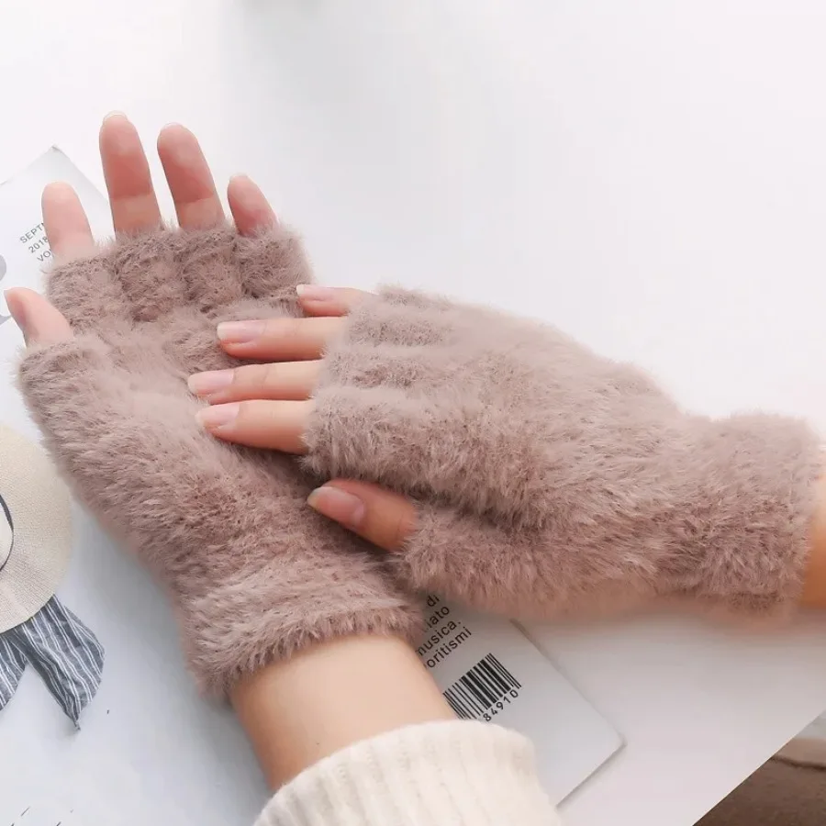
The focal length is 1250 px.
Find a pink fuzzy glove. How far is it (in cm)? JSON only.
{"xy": [559, 466], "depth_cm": 41.9}
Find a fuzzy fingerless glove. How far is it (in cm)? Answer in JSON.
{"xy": [181, 467], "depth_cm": 42.5}
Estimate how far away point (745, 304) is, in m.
0.489
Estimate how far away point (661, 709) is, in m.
0.423
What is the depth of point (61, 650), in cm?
44.1
